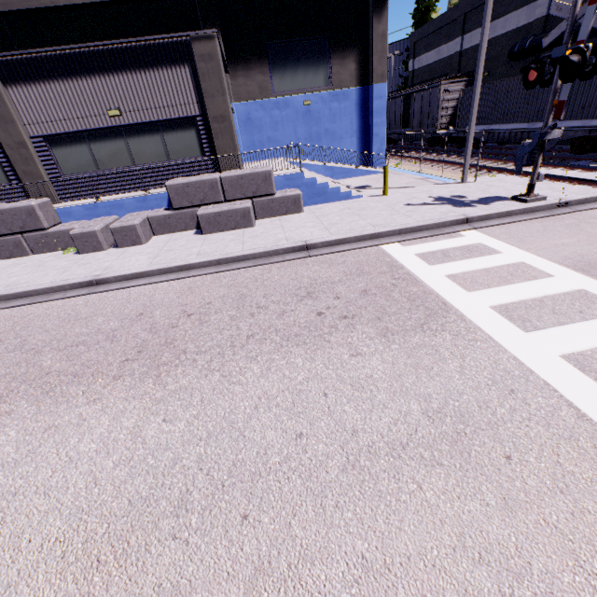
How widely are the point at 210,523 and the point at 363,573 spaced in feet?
4.72

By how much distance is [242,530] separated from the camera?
109 inches

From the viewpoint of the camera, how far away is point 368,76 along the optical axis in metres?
19.5

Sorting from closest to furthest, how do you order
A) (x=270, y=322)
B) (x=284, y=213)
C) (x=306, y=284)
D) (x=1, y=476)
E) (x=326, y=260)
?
1. (x=1, y=476)
2. (x=270, y=322)
3. (x=306, y=284)
4. (x=326, y=260)
5. (x=284, y=213)

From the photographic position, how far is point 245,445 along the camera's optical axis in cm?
354

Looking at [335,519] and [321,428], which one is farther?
[321,428]

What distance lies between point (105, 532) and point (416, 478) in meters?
3.10

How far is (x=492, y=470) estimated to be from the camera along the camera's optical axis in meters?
2.97

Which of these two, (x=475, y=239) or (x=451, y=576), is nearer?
(x=451, y=576)

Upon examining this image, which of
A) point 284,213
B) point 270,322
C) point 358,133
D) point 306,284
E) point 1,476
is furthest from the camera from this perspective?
point 358,133

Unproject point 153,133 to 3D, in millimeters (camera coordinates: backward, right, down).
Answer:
(-12461, -6055, -6873)

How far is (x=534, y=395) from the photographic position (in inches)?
144

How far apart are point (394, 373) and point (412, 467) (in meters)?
1.36

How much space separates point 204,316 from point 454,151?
25.0 metres

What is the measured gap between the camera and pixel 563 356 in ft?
13.6

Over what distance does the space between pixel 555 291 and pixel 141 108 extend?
48.4ft

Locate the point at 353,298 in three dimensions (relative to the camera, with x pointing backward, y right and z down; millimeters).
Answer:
(-6195, 1133, 10)

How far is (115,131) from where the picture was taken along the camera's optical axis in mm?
12242

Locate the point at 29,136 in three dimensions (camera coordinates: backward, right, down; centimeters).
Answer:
(-1180, -1064, -640)

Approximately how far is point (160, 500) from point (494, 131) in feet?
81.2

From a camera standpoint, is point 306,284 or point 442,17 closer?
point 306,284

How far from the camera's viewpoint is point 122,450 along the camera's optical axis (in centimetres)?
369

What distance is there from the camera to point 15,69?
10.8 meters
